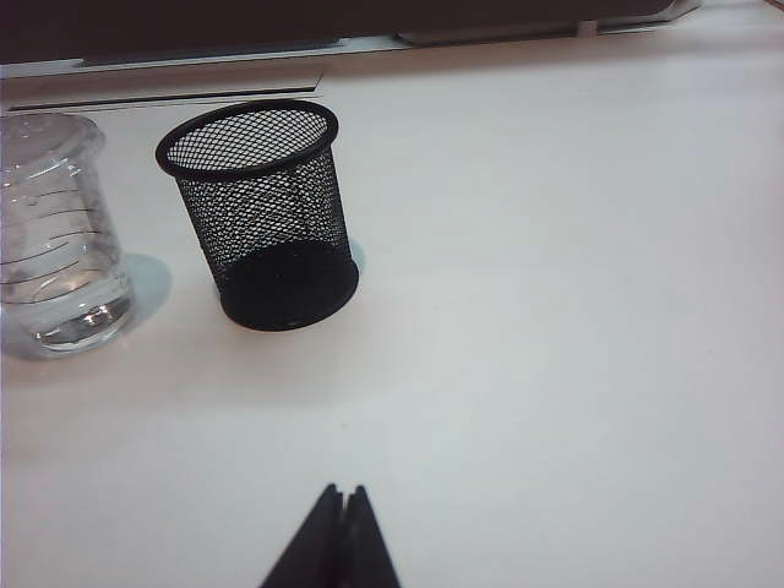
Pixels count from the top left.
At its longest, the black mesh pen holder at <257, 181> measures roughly 0.127m.
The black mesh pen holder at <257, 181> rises 0.097m from the table.
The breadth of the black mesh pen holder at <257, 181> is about 0.080m.
